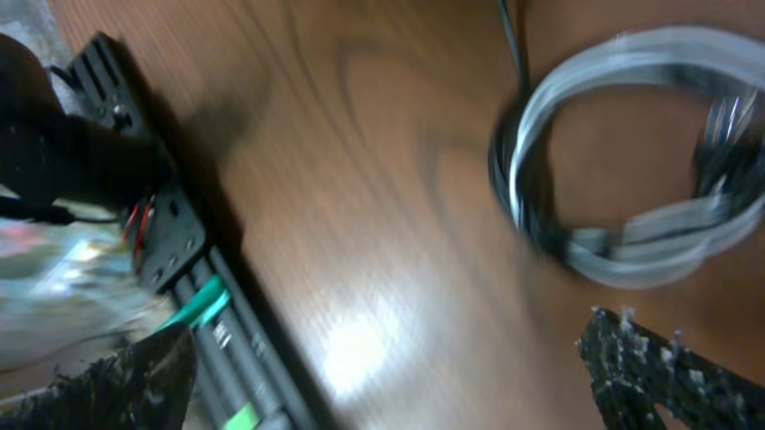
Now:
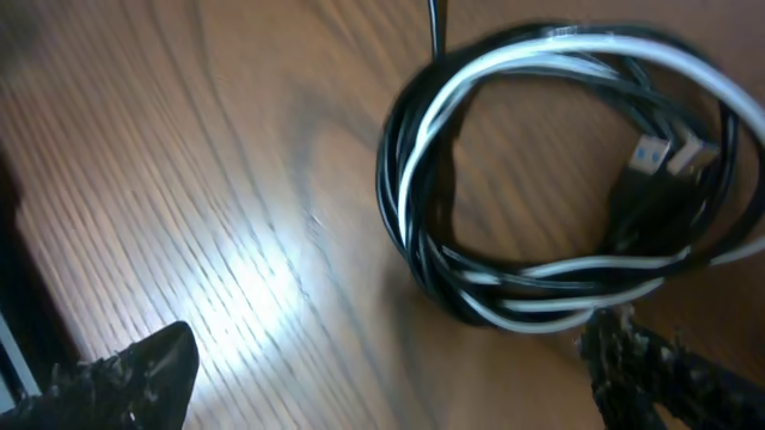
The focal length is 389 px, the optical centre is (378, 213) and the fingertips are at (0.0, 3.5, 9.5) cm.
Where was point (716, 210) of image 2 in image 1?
out of view
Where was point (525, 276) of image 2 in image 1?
[628, 228]
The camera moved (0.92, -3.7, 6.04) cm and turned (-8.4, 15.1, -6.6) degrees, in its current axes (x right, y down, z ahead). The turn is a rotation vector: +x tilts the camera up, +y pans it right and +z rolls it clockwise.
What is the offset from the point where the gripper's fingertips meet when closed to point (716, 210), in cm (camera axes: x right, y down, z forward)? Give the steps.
Same point in image 1: out of view, so can't triangulate
Depth: about 15.2 cm
Right of the camera: about 13.4 cm
Down from the camera: about -0.1 cm
From the fingertips = (right, down, depth) - fingertips = (13.4, -0.1, 15.2) - (0.0, 3.5, 9.5) = (13.4, -3.6, 5.7) cm
Between the fingers? no
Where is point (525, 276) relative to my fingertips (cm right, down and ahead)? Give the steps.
Same point in image 1: (628, 228)
Lens distortion: small
With the camera's turn undone = (628, 228) rotated by (8.4, -15.1, 6.6) degrees = (502, 192)
Disparity in y = 192 - 276 = -84 px
Pixels from centre = 192 - 213 = -21 px
Depth = (focal length * move down - pixels from centre * move ahead) / disparity = (389 * (-3.7) - (-21) * 6.04) / (-84) = (-1439.3 - (-126.84)) / (-84) = -1312.46 / (-84) = 15.6 cm
Right of the camera = (x - centre x) * depth / focal length = (525 - 378) * 15.6 / 389 = 5.9 cm
Down from the camera = (y - centre y) * depth / focal length = (276 - 213) * 15.6 / 389 = 2.5 cm
From the fingertips = (right, down, depth) - fingertips = (5.9, 2.5, 15.6) - (0.0, 3.5, 9.5) = (5.9, -1.0, 6.1) cm
Between the fingers? no
